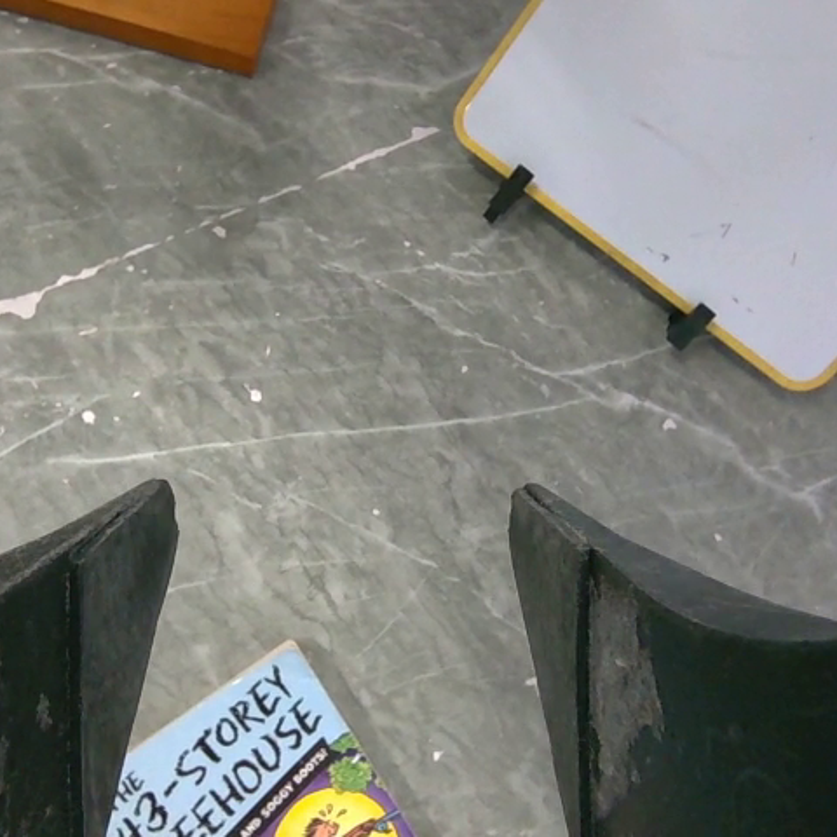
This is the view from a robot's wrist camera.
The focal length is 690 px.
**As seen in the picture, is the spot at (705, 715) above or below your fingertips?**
below

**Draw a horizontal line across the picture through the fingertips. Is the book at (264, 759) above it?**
no

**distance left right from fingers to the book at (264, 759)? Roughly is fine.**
left: 5 centimetres

